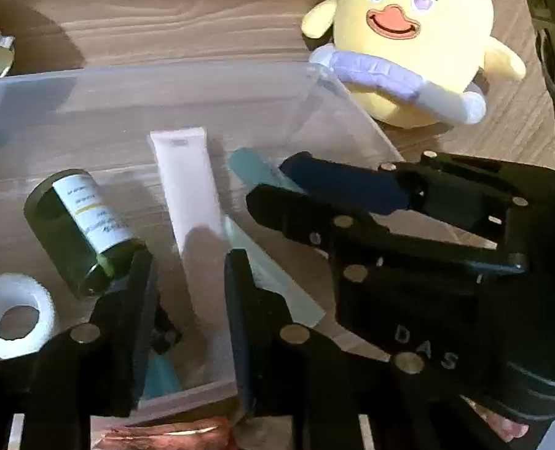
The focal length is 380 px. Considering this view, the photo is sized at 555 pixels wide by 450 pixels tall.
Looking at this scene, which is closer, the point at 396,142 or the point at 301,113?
the point at 301,113

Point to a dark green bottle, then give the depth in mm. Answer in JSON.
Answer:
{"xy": [83, 231], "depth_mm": 148}

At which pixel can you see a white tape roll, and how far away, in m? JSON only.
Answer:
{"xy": [16, 317], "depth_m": 0.139}

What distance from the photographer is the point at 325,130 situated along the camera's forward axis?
0.244m

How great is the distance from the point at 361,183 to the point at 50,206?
14.0cm

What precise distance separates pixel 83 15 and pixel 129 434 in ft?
0.934

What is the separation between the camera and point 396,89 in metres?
0.269

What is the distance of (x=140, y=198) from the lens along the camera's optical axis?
215 mm

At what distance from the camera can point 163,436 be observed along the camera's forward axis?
4.98 inches

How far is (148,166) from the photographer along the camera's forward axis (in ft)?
0.748

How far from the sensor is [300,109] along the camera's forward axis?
25.7 cm

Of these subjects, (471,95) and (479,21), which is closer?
(479,21)

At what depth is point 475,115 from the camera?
0.947 ft

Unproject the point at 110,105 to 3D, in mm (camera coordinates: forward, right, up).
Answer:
(182, -89, 64)

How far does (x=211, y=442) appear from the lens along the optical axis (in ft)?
0.409

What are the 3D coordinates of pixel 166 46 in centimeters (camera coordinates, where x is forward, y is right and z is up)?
(29.9, -9.5, 15.8)

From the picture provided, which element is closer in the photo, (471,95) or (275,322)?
(275,322)

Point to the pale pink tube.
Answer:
(191, 194)

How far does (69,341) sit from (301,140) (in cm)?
22.3

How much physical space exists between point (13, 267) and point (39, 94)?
94 mm
